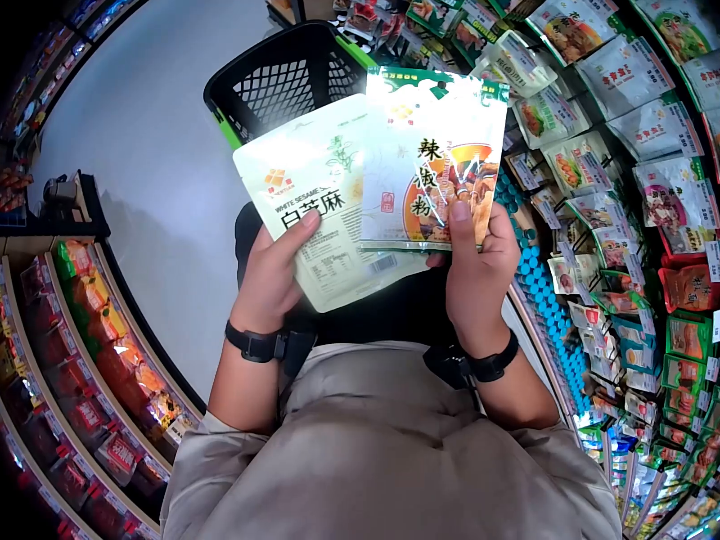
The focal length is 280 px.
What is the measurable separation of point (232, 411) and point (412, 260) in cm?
27.9

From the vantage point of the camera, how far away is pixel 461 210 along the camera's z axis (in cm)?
22.5

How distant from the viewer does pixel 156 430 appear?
764 mm

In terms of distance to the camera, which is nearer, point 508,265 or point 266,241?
point 508,265

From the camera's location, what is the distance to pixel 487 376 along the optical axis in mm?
266

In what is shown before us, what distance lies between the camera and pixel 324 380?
34.1 centimetres

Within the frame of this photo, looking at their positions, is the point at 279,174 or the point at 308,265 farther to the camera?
the point at 308,265

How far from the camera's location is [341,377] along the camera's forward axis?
33.4cm

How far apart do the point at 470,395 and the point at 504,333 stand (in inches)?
6.46

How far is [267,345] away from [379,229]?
17.8 centimetres

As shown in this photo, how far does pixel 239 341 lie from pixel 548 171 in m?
0.775

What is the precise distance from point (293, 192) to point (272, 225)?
3.7cm

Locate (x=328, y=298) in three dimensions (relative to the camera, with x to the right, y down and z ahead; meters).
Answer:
(-0.033, 0.030, 0.292)

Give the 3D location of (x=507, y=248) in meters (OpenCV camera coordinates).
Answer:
(0.133, -0.020, 0.226)

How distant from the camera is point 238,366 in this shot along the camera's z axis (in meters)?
0.285

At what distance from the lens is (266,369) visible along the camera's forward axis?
0.300 meters

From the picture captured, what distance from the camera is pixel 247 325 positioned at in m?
0.278

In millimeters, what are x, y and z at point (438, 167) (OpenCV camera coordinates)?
(64, -86, 212)

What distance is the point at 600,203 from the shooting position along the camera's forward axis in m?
0.425

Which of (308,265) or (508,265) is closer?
(508,265)

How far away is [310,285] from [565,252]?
26.59 inches
